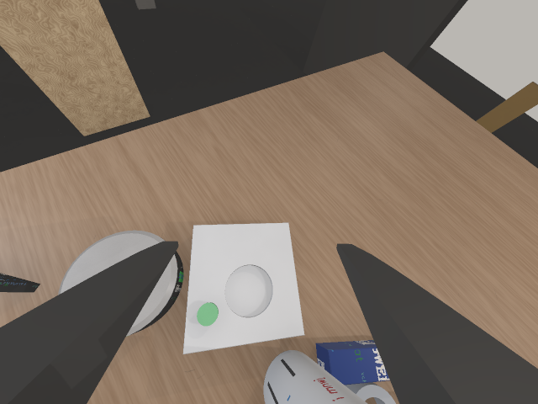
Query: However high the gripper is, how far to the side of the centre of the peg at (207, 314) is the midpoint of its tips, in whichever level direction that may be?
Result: Roughly 2.1 in
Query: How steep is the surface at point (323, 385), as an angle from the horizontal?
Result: Roughly 90 deg
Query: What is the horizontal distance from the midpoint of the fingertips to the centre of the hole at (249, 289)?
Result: Roughly 1.0 in
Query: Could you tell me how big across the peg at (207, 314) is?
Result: Roughly 0.7 in
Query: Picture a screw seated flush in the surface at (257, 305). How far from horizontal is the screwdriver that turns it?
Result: Roughly 90 deg
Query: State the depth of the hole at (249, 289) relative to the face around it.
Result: Roughly 0.2 in
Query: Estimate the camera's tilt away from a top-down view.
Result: Roughly 28 deg
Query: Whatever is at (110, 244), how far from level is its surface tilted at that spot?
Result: Roughly 0 deg
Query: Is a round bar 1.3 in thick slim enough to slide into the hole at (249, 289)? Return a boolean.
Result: True
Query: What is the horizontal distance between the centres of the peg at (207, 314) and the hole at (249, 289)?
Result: Roughly 1.6 in
